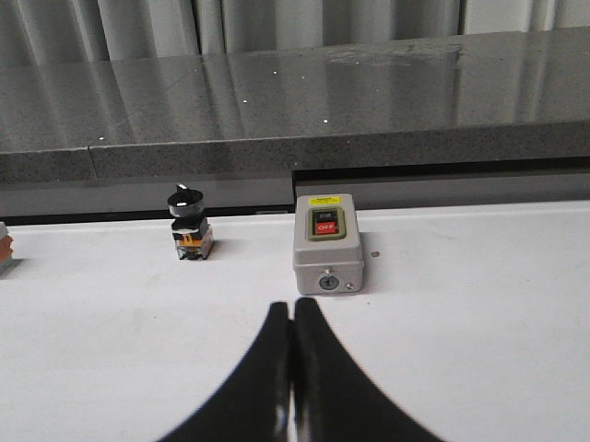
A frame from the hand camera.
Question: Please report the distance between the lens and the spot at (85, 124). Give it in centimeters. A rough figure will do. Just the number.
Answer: 58

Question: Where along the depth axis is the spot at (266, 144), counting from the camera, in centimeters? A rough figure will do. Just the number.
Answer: 48

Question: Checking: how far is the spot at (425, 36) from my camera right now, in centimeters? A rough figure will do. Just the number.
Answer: 104

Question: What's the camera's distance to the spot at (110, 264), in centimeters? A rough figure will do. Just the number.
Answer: 46

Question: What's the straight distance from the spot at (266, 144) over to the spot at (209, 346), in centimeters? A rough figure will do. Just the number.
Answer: 22

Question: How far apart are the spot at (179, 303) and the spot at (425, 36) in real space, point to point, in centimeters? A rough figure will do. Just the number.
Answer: 89

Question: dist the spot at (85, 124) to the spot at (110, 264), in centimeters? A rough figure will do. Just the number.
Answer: 21

